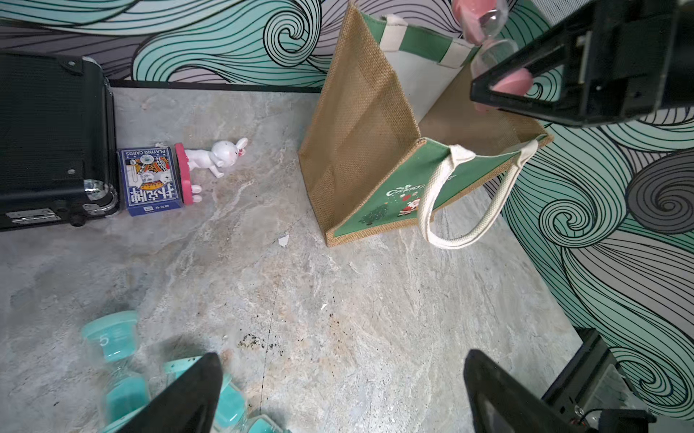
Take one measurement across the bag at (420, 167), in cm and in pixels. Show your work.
True size ≈ 28.6 cm
Edge pixels: (315, 111), (500, 210)
Apparent size = √((500 − 315)² + (210 − 111)²) = 210 px
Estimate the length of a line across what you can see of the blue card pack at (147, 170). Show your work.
True size ≈ 9.1 cm
Edge pixels: (144, 148), (155, 211)
Apparent size = √((155 − 144)² + (211 − 148)²) = 64 px
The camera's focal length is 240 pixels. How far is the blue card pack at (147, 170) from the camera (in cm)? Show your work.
Depth = focal length × true size ÷ apparent size = 240 × 9.1 ÷ 64 = 34.1 cm
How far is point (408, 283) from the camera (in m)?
0.43
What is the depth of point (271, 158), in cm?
43.6
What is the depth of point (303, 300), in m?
0.35
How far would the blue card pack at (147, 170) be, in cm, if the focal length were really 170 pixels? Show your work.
Depth = focal length × true size ÷ apparent size = 170 × 9.1 ÷ 64 = 24.2 cm
